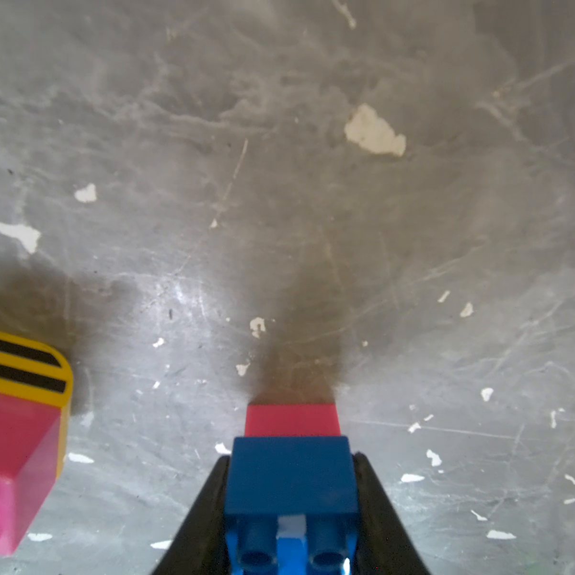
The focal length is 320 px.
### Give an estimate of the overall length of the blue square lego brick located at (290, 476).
It measures roughly 3.0 cm.

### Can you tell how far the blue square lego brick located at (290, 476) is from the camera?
7.7 cm.

